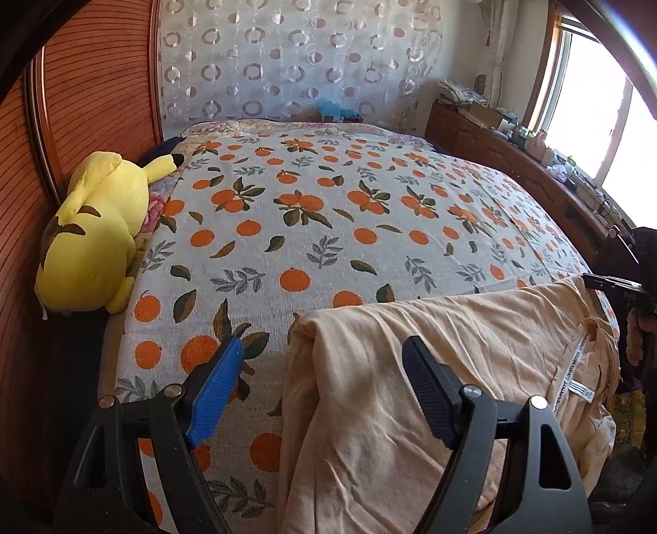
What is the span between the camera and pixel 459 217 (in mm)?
263

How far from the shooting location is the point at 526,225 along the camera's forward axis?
0.307 m

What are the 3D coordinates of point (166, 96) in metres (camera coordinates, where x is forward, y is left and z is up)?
(1.317, 1.207, 1.399)

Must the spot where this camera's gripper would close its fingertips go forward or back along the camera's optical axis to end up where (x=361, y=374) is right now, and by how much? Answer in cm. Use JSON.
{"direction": "back", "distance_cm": 2.0}

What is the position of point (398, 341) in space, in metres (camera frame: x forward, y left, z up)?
(0.124, -0.040, -0.033)

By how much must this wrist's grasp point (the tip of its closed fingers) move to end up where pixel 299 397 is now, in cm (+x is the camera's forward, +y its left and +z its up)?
(-1.8, 1.0, -2.3)

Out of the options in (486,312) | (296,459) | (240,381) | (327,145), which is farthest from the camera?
(327,145)

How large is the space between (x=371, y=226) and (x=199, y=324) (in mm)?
161

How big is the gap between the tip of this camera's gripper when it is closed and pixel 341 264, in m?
0.072

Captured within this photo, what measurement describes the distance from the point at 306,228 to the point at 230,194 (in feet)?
0.300

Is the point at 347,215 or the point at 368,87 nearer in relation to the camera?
the point at 347,215

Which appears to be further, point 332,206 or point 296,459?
point 332,206

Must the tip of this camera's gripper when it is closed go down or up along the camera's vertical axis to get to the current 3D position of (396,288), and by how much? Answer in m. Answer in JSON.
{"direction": "up", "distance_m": 0.026}

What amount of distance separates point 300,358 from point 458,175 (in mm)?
398

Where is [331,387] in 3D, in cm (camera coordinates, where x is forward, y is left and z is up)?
(10.4, -0.4, -4.8)

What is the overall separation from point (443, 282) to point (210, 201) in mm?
221

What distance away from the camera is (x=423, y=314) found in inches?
5.45

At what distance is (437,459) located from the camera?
9.5 cm

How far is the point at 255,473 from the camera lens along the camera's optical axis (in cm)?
9.4

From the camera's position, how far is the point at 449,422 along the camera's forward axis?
0.062 m

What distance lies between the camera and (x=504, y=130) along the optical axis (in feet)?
4.122

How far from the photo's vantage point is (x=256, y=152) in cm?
30.1

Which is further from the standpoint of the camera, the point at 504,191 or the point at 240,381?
the point at 504,191

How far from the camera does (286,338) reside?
0.475 ft

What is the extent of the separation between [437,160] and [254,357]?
0.429 metres

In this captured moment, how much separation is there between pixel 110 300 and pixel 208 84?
185.7 cm

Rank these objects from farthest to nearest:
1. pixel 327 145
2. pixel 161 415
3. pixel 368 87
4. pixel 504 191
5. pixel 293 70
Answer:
pixel 368 87
pixel 293 70
pixel 504 191
pixel 327 145
pixel 161 415
